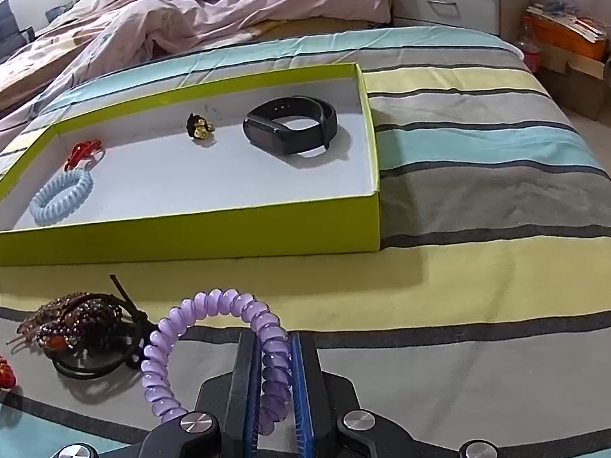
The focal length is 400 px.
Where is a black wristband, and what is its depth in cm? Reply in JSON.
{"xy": [269, 135], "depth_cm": 23.8}
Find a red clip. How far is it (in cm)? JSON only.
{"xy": [81, 152], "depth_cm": 29.4}
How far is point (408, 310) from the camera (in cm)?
15.5
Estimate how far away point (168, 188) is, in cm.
24.7
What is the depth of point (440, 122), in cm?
24.0
